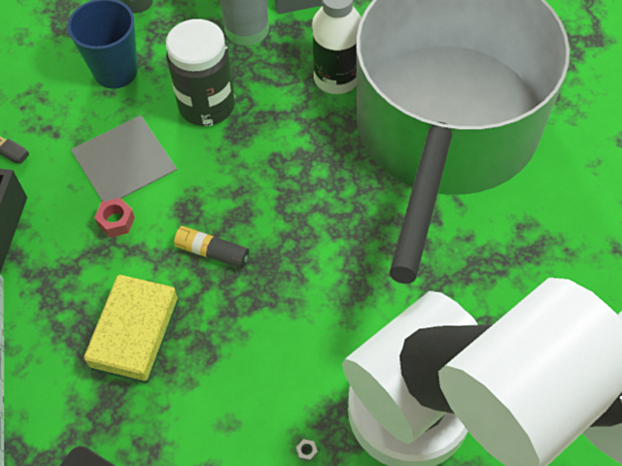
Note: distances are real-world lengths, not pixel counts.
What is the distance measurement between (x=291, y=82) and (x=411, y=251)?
337mm

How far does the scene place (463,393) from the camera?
551mm

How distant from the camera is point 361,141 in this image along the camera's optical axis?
962mm

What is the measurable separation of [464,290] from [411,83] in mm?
249

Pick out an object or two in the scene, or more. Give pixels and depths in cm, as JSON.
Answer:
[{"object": "pot", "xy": [457, 86], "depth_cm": 99.0}, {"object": "jar", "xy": [200, 72], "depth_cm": 89.8}]

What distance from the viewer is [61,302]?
0.876m

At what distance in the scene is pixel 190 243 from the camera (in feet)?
2.900

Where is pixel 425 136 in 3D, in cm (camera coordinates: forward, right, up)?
(85.0, 10.5, 8.9)

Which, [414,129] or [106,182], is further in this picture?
[106,182]

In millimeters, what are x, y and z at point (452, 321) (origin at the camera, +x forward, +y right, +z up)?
(700, 107, -67)

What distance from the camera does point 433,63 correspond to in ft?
3.302

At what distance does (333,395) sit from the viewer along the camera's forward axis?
2.708ft

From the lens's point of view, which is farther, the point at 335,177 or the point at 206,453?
the point at 335,177

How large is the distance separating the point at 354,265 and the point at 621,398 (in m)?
0.377

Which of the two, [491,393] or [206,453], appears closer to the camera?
[491,393]

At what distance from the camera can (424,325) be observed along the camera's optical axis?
700mm

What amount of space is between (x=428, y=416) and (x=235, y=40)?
0.515 metres

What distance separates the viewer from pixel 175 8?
1058 mm
